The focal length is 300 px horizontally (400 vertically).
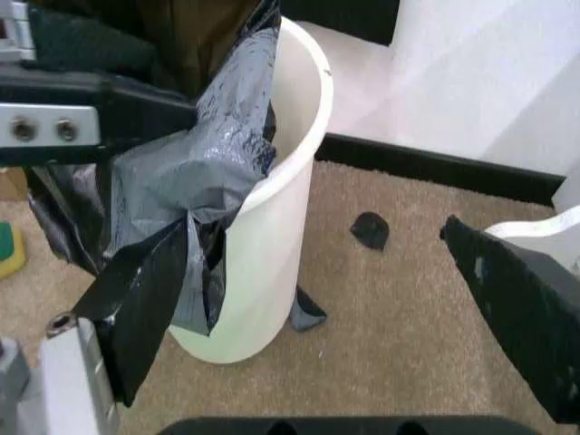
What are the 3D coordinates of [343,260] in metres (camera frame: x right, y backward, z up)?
(0.096, -0.495, -0.052)

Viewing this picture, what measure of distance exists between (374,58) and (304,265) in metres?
0.277

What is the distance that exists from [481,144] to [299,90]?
1.256 feet

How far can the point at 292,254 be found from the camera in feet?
1.032

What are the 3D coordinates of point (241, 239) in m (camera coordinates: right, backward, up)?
(-0.036, -0.232, -0.012)

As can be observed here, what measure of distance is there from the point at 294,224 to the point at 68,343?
0.220 meters

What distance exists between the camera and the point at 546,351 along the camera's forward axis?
75 millimetres

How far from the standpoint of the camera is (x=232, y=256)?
24.2 centimetres

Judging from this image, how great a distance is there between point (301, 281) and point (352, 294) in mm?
83

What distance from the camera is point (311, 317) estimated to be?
0.440 metres

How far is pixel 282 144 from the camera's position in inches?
14.63

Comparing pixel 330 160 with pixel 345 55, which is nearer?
pixel 345 55

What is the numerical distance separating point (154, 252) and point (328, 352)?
0.370m

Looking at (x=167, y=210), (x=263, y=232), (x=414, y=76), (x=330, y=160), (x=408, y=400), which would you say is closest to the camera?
(x=167, y=210)

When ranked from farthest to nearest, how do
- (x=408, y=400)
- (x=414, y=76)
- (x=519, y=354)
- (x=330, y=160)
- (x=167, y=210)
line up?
1. (x=330, y=160)
2. (x=414, y=76)
3. (x=408, y=400)
4. (x=167, y=210)
5. (x=519, y=354)

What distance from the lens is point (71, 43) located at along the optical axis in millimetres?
155

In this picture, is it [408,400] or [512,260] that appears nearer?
[512,260]

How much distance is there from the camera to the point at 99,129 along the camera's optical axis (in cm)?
9.7

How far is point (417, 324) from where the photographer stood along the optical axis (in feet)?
1.438

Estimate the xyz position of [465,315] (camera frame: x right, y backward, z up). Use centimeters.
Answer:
(27.1, -44.4, -11.1)

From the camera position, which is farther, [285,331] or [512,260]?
[285,331]

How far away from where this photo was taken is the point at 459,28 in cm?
42.0

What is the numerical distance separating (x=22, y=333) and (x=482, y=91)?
0.749 metres
